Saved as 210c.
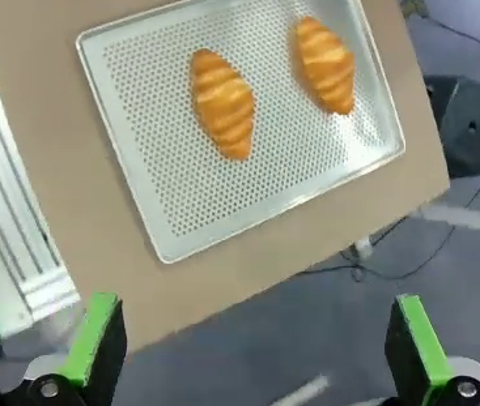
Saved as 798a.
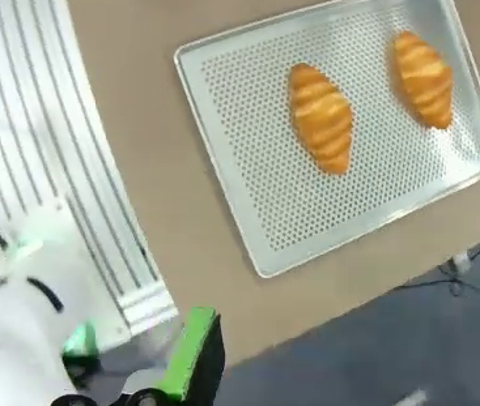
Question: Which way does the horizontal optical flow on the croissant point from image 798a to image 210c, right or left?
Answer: left

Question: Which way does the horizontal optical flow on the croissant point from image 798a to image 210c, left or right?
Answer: left

